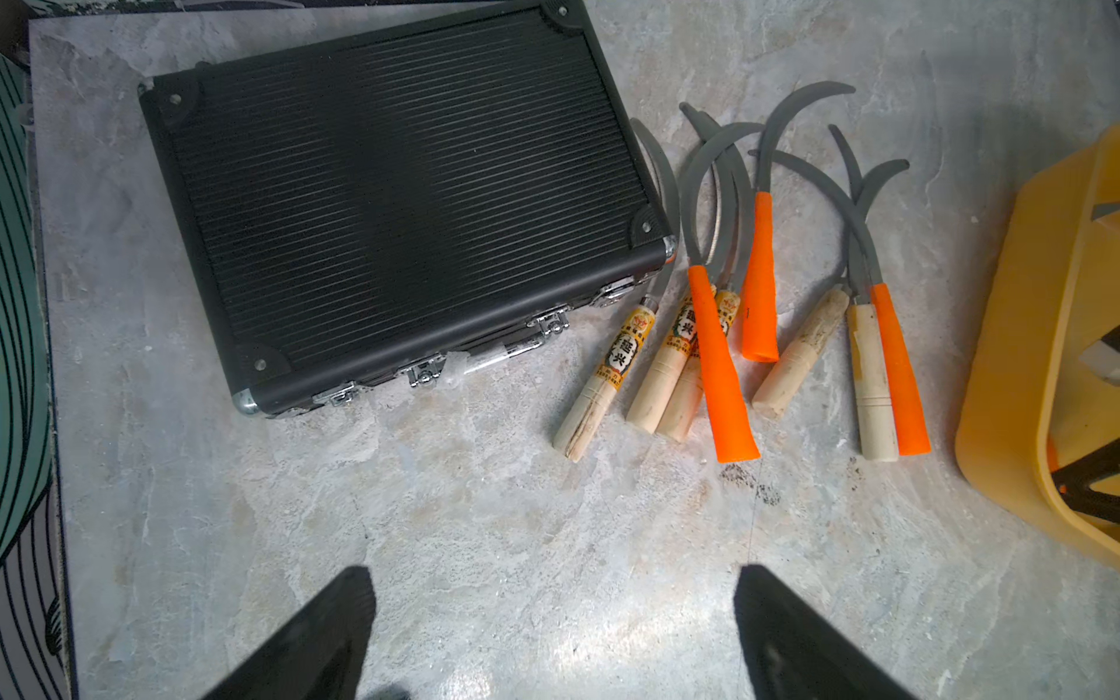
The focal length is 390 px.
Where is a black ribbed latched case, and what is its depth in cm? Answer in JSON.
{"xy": [394, 206], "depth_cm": 25.1}
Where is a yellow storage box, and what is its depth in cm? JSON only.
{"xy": [1018, 339], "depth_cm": 34.2}
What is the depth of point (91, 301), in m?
0.27
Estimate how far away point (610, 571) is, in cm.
30.4
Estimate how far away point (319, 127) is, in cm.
24.9
